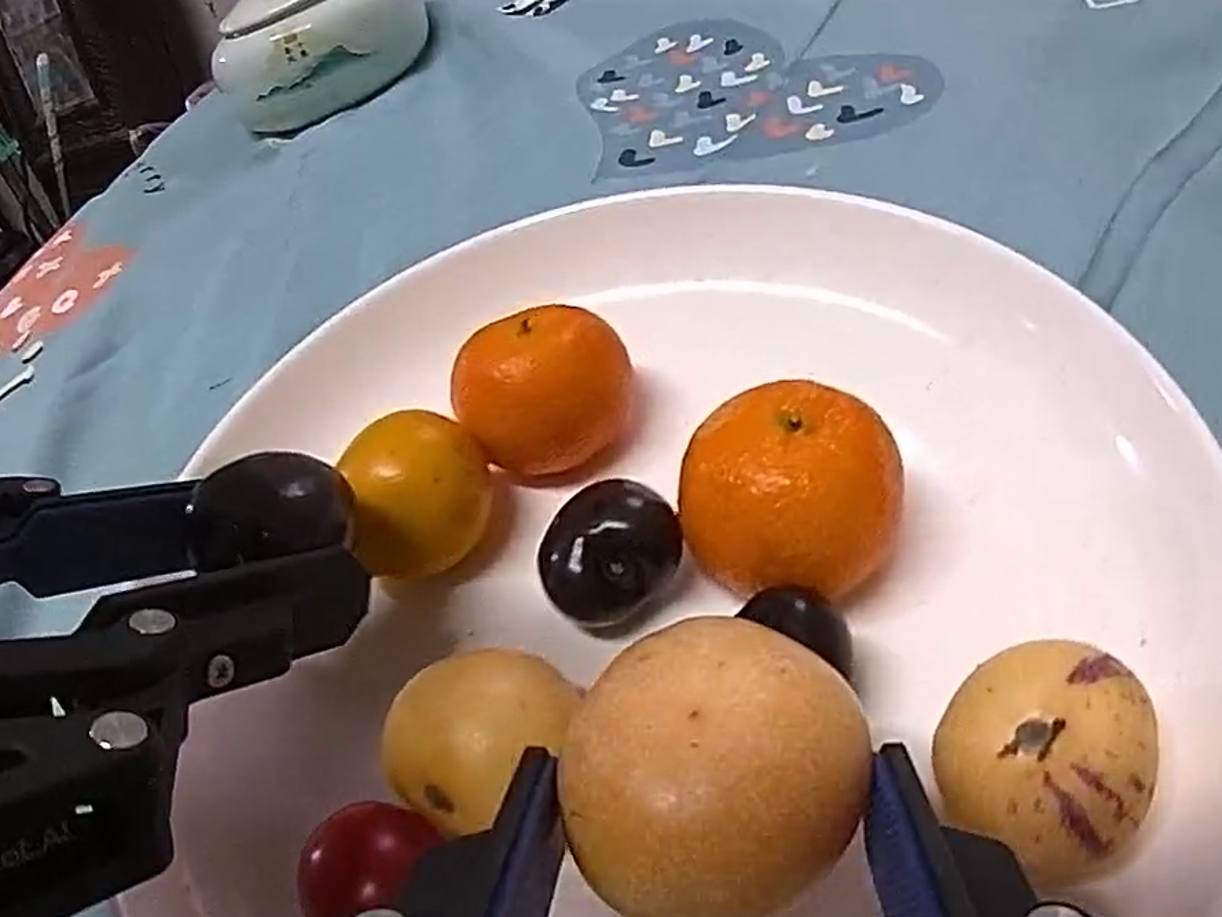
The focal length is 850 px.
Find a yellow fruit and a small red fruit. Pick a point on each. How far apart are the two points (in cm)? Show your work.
Yellow fruit: pixel (419, 490), depth ~ 17.5 cm
Small red fruit: pixel (362, 861), depth ~ 13.1 cm
Gap in the image plane ~ 6.8 cm
Depth gap = 17.5 - 13.1 = 4.4 cm
Straight-line distance = sqrt(gap in the image plane**2 + depth gap**2) = sqrt(6.8**2 + 4.4**2) = 8.1 cm
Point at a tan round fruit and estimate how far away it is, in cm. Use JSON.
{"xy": [715, 771], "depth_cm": 10.1}
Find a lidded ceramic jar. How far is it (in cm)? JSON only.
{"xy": [320, 36], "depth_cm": 36.4}
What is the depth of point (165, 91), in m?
1.14
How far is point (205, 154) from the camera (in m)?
0.42
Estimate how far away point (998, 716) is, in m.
0.13
